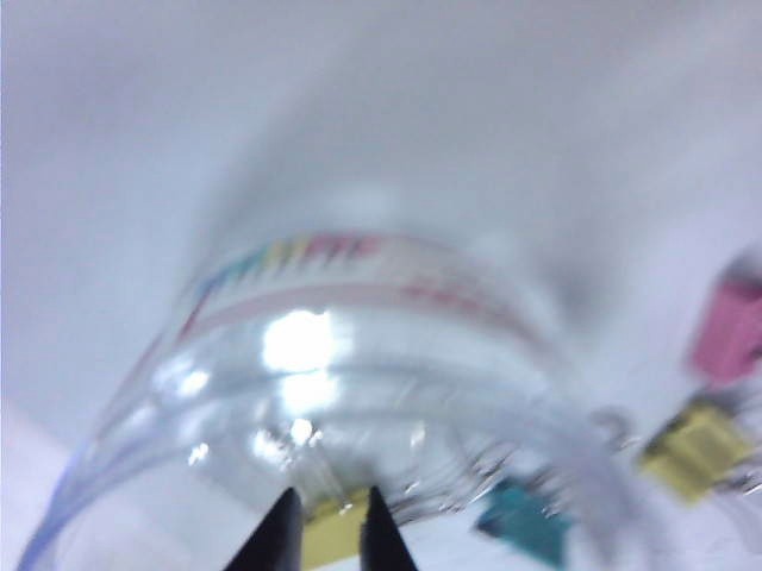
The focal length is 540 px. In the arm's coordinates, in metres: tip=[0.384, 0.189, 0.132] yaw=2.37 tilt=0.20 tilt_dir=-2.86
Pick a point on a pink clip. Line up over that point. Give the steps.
Pink clip: at (729, 344)
Spot straight below the gripper: (338, 364)
Error right in the picture ≈ 0.100 m
Error up in the picture ≈ 0.005 m
Picture right, in the arm's axes = (cos(yaw), sin(yaw)) = (cos(2.37), sin(2.37)) = (-0.717, 0.697)
Picture up, in the arm's axes = (-sin(yaw), cos(yaw)) = (-0.697, -0.717)
Move = error right · picture right + error up · picture up = 0.100 · (-0.717, 0.697) + 0.005 · (-0.697, -0.717) = (-0.075, 0.066) m
Target = tip + move = (0.384, 0.189) + (-0.075, 0.066) = (0.309, 0.255) m
Distance to move = √((-0.075)² + 0.066²) = 0.100 m
Lined up to begin with (within 0.02 m)? 0.100 ≥ 0.02, so no
